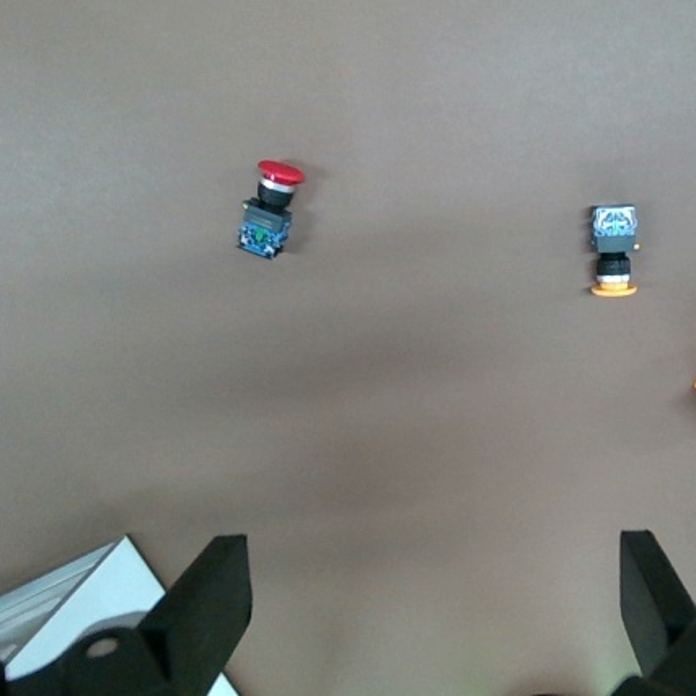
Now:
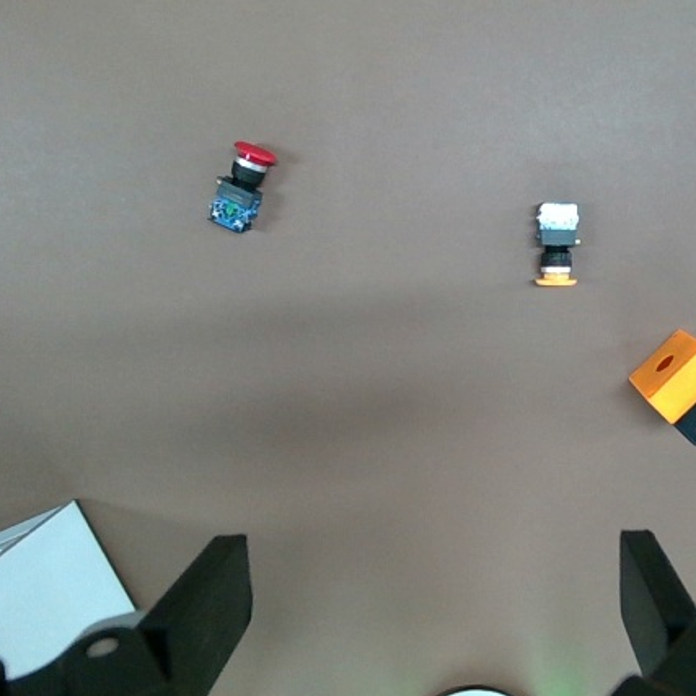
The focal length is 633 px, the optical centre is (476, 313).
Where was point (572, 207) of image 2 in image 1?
[629, 210]
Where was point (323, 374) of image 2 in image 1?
[369, 397]
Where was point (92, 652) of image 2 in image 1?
on the gripper
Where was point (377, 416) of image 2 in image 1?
[428, 437]
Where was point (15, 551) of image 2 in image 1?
[74, 600]
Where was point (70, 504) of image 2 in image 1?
[123, 540]
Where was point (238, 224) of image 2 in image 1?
[269, 249]
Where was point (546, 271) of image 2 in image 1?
[603, 280]
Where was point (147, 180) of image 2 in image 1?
[169, 206]
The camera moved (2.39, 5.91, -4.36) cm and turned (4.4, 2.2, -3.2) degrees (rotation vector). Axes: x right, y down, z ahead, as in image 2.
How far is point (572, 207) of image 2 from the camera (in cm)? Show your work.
Same point in image 1: (629, 210)
Lens distortion: small
With the camera's turn undone = (629, 210) rotated by (-4.4, -2.2, 3.2) degrees = (606, 268)
Shift in y = 268 - 207 = 61 px
Pixels from centre = 268 - 313 = -45 px
Depth = (focal length * move down - pixels from centre * move ahead) / shift = (633 * 5.91 - (-45) * (-4.36)) / 61 = (3741.03 - 196.2) / 61 = 3544.83 / 61 = 58.1 cm
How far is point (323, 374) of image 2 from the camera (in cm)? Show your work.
Same point in image 1: (369, 397)
Lens distortion: small
With the camera's turn undone = (369, 397) rotated by (-4.4, -2.2, 3.2) degrees = (336, 441)
Shift in y = 441 - 374 = 67 px
Pixels from centre = 441 - 313 = 128 px
Depth = (focal length * move down - pixels from centre * move ahead) / shift = (633 * 5.91 - 128 * (-4.36)) / 67 = (3741.03 - (-558.08)) / 67 = 4299.11 / 67 = 64.2 cm
